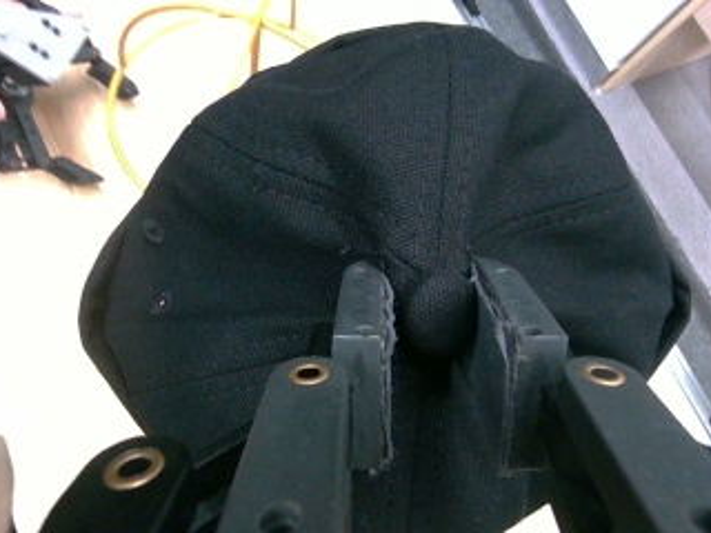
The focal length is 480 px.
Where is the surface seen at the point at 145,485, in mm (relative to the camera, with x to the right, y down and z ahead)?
(-24, 25, 56)

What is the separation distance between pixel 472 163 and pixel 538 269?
0.034m

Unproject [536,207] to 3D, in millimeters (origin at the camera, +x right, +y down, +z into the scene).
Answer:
(49, -16, 126)

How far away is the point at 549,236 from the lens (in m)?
0.127

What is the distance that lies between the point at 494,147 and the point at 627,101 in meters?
1.655

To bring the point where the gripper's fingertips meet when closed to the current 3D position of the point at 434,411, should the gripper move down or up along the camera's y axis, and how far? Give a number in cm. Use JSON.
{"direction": "down", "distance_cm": 2.7}

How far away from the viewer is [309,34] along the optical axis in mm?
544

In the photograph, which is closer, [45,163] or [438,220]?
[438,220]

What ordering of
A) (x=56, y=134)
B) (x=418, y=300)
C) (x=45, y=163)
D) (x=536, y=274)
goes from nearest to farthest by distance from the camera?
(x=418, y=300), (x=536, y=274), (x=45, y=163), (x=56, y=134)

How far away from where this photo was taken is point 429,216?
0.106 m

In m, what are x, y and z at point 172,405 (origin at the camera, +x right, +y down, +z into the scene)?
(-0.050, 0.038, 0.137)

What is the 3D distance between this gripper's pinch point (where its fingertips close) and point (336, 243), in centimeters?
2.5

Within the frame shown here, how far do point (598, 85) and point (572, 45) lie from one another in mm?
148

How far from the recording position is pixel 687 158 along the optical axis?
1.457 metres

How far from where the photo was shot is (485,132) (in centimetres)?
11.9

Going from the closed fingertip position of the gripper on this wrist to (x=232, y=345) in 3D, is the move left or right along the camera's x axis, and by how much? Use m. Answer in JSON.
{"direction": "left", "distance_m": 0.048}

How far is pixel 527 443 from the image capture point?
0.258ft

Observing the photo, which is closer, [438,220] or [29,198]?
[438,220]

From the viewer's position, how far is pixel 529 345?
0.240ft

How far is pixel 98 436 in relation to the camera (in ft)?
1.262

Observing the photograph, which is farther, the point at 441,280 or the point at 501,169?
the point at 501,169

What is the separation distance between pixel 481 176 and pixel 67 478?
398 mm

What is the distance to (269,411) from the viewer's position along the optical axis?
0.064 metres

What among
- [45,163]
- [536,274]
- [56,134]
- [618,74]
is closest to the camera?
[536,274]

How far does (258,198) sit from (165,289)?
0.045 m

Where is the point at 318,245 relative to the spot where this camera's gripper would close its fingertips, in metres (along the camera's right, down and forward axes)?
(-0.025, -0.012, 0.008)

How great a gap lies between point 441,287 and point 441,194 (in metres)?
0.023
